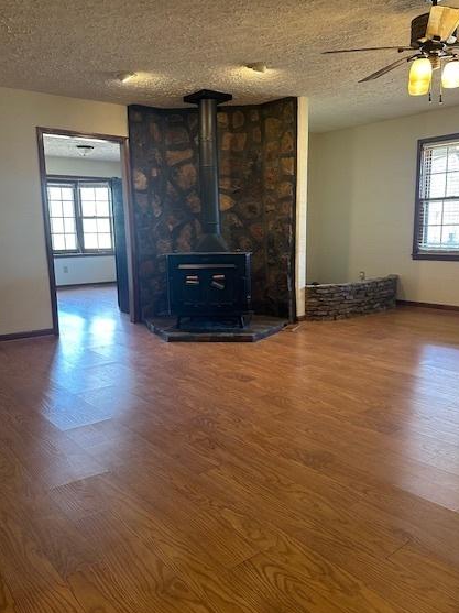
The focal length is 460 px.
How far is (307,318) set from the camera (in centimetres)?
571

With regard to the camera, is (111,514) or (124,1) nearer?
(111,514)

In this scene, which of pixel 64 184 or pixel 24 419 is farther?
pixel 64 184

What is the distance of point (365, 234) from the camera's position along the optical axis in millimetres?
6983

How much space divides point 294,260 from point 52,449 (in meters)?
3.79

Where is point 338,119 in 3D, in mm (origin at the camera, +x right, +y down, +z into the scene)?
(1537, -2640, 6445)

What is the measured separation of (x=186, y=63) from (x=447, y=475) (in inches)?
147

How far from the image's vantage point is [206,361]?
4032 millimetres

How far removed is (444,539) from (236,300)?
3406mm

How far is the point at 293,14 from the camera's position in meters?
3.15

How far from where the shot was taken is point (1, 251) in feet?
15.5

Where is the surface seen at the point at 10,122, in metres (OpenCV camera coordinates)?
(-2.24, -1.88, 4.64)

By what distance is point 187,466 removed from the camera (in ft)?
7.30

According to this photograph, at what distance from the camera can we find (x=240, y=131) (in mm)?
5627

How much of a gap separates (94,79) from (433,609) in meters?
4.68

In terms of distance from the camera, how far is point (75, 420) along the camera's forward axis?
2.79 meters

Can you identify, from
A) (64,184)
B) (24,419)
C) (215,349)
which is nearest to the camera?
(24,419)

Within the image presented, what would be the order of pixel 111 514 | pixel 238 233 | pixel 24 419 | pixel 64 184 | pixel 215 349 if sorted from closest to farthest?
pixel 111 514, pixel 24 419, pixel 215 349, pixel 238 233, pixel 64 184

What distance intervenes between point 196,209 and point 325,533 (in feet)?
15.0

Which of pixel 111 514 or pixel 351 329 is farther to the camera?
pixel 351 329

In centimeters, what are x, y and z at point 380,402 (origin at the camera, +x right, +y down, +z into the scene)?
(99, 63, 300)

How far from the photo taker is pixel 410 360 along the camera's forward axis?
12.9 ft

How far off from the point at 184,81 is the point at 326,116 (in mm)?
2489
